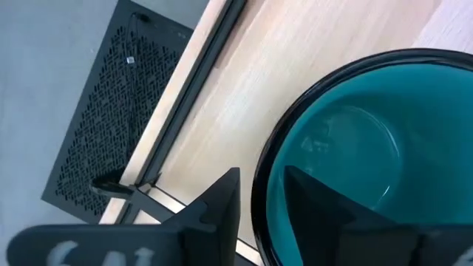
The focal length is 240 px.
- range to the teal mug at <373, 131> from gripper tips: 0.097 meters
